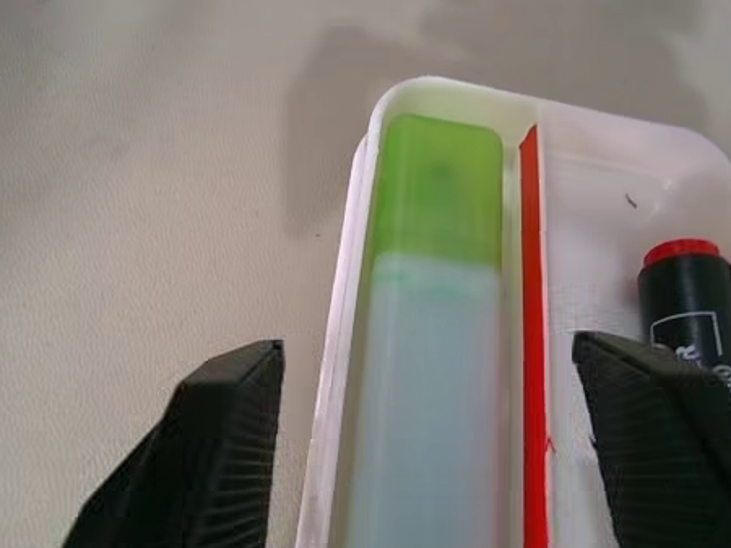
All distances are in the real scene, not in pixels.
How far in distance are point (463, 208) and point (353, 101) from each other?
0.05m

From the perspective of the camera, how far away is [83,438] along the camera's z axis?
12.3cm

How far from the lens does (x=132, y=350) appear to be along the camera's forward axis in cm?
13.1

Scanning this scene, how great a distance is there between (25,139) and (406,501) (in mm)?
118

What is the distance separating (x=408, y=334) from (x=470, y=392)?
1.6cm

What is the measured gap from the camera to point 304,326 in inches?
5.43

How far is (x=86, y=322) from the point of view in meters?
0.13

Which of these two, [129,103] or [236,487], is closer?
[236,487]

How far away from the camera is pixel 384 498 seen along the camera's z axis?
0.353 feet

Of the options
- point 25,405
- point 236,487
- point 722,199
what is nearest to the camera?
point 236,487

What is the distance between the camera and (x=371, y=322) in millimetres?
124

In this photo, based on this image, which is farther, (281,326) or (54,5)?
(54,5)

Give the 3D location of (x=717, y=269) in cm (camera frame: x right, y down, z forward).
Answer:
(7.6, -0.1, 13.6)

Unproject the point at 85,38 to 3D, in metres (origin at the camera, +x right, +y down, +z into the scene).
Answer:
(-0.071, -0.059, 0.165)

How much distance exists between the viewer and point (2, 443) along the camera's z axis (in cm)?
12.0

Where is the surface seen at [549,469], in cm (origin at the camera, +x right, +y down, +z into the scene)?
(3.5, 3.7, 11.8)

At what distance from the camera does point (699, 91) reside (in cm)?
18.2

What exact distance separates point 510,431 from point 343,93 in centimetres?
9.4

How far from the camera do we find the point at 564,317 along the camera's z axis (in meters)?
0.15

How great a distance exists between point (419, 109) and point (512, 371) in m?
0.06

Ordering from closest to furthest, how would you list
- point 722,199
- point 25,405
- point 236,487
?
point 236,487 → point 25,405 → point 722,199

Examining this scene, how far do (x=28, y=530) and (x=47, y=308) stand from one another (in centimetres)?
4.4
